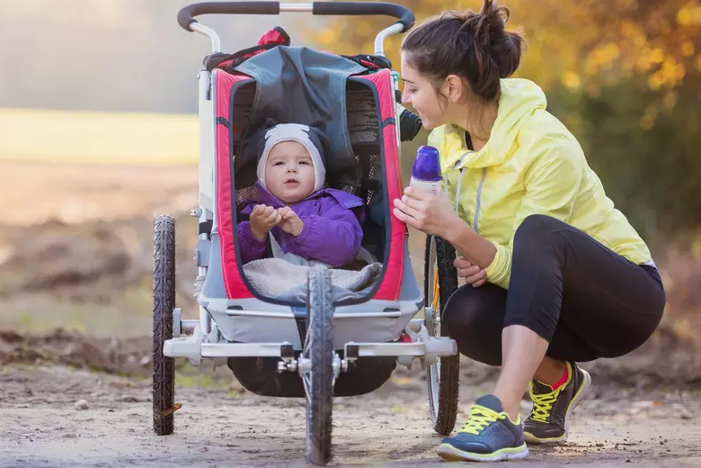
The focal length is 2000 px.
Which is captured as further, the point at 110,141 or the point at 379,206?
the point at 110,141

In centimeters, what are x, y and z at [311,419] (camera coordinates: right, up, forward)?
(-11, -51, 549)

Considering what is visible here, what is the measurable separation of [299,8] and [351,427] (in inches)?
75.4

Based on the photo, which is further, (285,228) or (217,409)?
(217,409)

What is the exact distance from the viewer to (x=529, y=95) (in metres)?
6.37

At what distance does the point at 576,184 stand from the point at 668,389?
16.8 ft

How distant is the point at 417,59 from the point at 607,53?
891 centimetres

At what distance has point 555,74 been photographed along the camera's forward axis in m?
16.0

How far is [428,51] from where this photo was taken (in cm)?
624

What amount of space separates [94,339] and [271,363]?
19.0ft

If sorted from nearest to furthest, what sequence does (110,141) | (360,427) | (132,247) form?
(360,427), (132,247), (110,141)

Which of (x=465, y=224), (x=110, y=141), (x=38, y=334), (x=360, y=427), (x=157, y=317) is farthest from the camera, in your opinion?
(x=110, y=141)

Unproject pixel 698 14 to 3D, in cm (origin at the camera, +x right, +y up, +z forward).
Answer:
(245, 154, 1402)

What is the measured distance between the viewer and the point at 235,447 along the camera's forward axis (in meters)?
6.93

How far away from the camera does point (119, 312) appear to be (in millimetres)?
13945

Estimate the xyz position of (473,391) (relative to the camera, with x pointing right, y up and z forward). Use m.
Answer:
(0.68, -0.87, 11.04)

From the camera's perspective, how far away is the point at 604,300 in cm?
608

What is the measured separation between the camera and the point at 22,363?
10851mm

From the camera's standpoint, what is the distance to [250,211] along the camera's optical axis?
7215 millimetres

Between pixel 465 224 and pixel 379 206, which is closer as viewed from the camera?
pixel 465 224

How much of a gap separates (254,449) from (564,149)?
1602 millimetres

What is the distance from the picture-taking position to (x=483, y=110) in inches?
254

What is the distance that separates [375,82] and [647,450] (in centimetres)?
162
